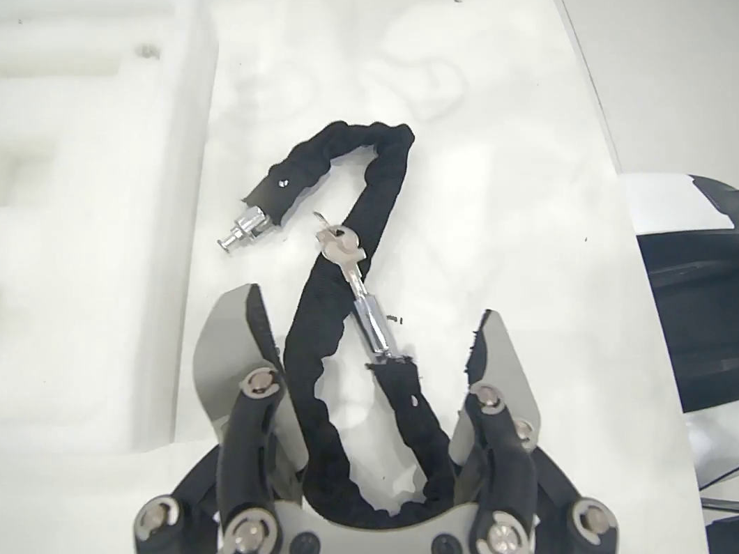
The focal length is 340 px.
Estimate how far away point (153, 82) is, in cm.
20.7
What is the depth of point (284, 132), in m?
0.247
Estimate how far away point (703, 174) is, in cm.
110.4
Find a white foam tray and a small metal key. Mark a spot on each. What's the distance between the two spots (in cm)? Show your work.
White foam tray: pixel (79, 102), depth ≈ 19.9 cm
Small metal key: pixel (339, 243), depth ≈ 21.0 cm
Difference in the image plane ≈ 19.2 cm
Depth difference = 21.0 − 19.9 = 1.1 cm
Total distance = √(difference in the image plane² + depth difference²) = √(19.2² + 1.1²) = 19.2 cm
